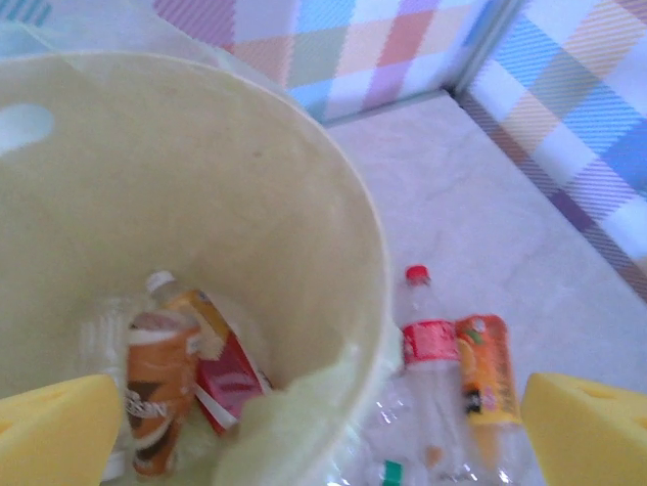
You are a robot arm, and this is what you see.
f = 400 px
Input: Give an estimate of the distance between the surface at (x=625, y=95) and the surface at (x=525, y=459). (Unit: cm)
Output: 56.2
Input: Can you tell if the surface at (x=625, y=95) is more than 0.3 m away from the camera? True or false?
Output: True
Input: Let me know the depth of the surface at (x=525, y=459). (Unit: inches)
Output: 18.5
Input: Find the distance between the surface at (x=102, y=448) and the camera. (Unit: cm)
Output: 8.6
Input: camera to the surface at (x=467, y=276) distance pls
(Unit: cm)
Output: 58.8
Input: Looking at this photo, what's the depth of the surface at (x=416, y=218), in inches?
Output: 24.5
